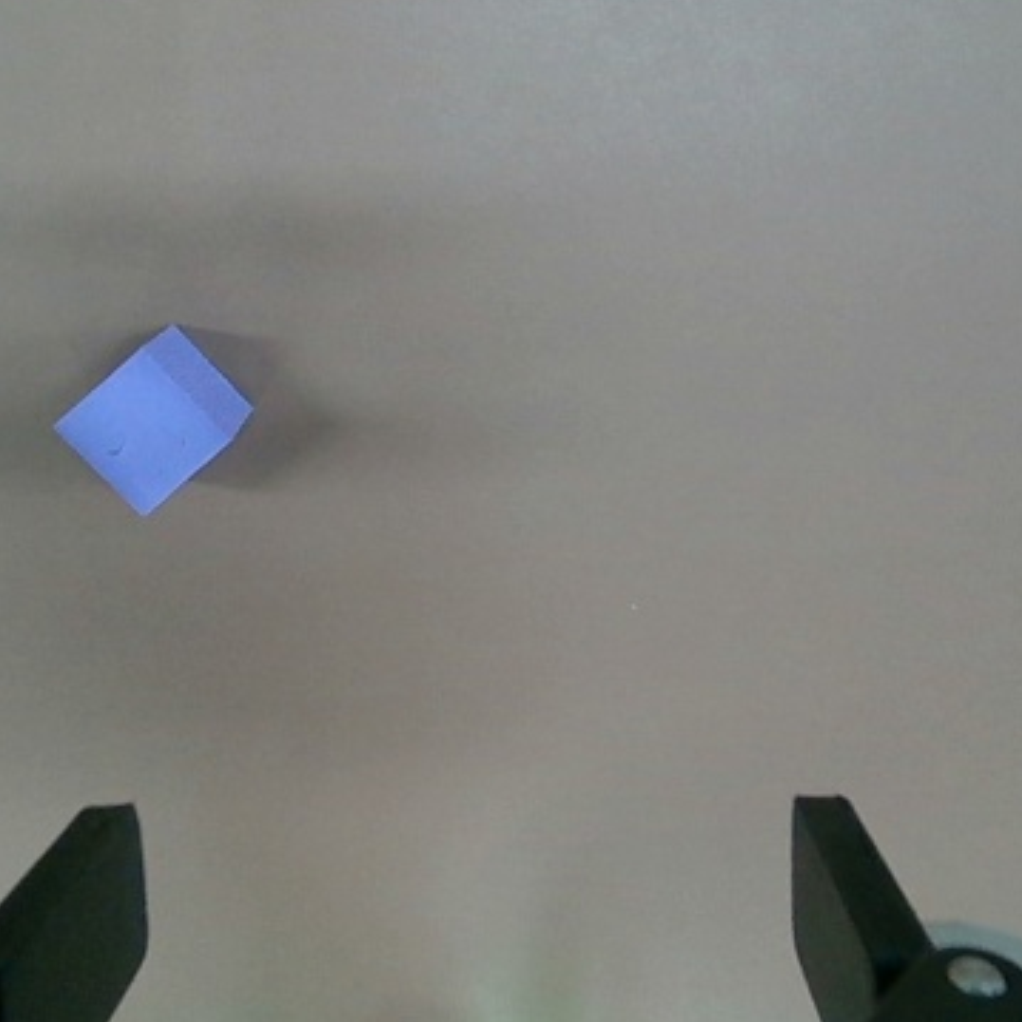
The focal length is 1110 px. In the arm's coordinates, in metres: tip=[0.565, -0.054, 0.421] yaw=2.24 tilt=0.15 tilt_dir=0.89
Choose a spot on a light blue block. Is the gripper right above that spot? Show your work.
Light blue block: at (166, 411)
Spot straight below the gripper: (483, 319)
Gap right in the picture ~ -0.150 m
Gap up in the picture ~ -0.029 m
Picture right, in the arm's axes = (cos(yaw), sin(yaw)) = (cos(2.24), sin(2.24)) = (-0.620, 0.784)
Picture up, in the arm's axes = (-sin(yaw), cos(yaw)) = (-0.784, -0.620)
Move = gap right * picture right + gap up * picture up = -0.150 * (-0.620, 0.784) + (-0.029) * (-0.784, -0.620) = (0.116, -0.100) m
Goal = tip + move = (0.565, -0.054) + (0.116, -0.100) = (0.681, -0.154) m
Distance to move = sqrt(0.116**2 + (-0.100)**2) = 0.153 m
Lined up (within 0.02 m)? 0.153 >= 0.02, so no
